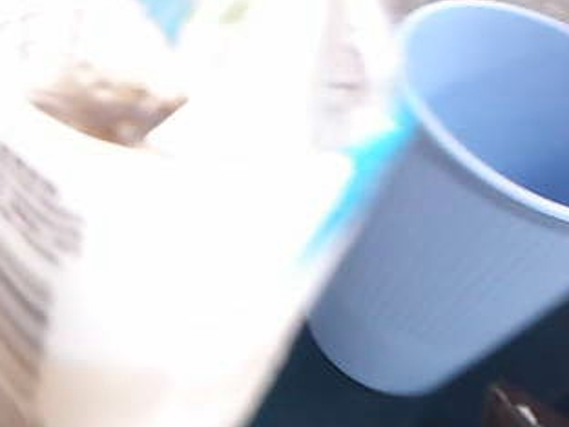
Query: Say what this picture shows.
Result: A blurry close-up shows an overexposed whitish object with printed markings next to an empty-looking blue cup on a dark surface.
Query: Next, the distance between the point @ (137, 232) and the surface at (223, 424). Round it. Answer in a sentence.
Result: Measured point to point, the point @ (137, 232) and the surface at (223, 424) are 0.06 meters apart.
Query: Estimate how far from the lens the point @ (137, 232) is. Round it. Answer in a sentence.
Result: Along the camera's viewing axis, the point @ (137, 232) is 0.09 meters out.
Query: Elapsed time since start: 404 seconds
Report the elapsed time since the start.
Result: 404 seconds
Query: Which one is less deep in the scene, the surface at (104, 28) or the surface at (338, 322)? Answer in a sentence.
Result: In this photo, of the surface at (104, 28) and the surface at (338, 322), the one closer to the camera is the surface at (104, 28).
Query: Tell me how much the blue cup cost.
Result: The photo can't show what the cup cost, so I can't tell.
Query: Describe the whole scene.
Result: A large, washed-out whitish object with dark printed lines fills the left side, with a brownish patch near its top. To the right is a ribbed blue cup with a pale rim, and a bright blue patch lies between the two. The surface beneath is dark, and the image is blurred.
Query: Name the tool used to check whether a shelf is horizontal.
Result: A spirit level
